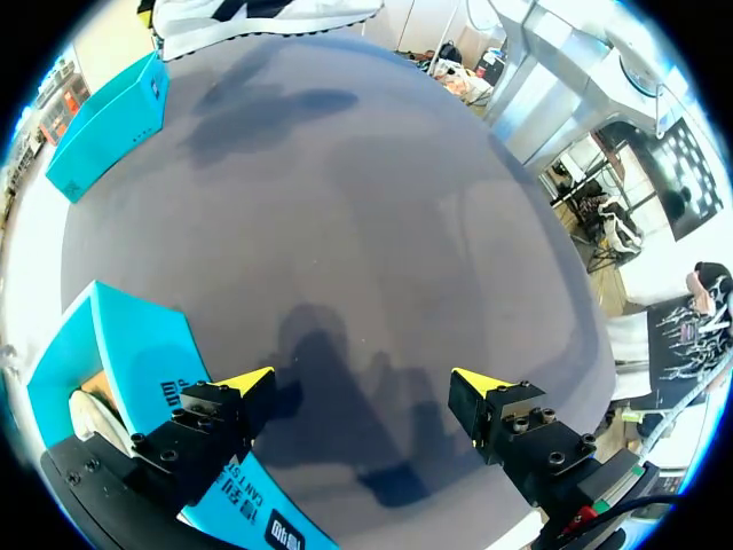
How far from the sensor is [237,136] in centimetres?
30.0

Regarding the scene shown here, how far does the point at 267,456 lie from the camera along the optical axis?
196mm

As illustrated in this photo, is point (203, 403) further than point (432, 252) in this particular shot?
No

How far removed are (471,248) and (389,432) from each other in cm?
25.3

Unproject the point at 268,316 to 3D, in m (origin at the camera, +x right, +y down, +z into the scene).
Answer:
(-0.102, 0.038, 0.240)

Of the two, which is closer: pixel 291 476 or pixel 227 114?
pixel 291 476

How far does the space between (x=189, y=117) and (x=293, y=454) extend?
23.14 inches

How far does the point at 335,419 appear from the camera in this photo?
222mm

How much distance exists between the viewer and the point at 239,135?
0.988ft

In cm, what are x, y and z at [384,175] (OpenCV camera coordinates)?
(2.7, -14.6, 31.5)

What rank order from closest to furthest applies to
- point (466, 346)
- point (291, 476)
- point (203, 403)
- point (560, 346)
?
point (203, 403), point (291, 476), point (466, 346), point (560, 346)

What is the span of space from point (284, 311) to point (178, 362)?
0.13m

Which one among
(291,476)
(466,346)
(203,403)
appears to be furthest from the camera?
(466,346)

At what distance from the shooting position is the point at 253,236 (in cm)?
26.1

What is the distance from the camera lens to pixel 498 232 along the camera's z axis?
0.32 meters

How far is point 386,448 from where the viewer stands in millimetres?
220

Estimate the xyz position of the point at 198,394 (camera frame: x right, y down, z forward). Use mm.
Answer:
(-58, 40, 63)

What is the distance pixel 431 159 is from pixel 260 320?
0.34m

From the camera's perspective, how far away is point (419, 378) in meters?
0.25

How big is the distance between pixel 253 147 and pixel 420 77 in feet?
1.50

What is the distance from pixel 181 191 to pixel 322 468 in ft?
1.32

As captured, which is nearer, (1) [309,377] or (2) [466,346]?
(1) [309,377]

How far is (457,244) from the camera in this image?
0.30 meters
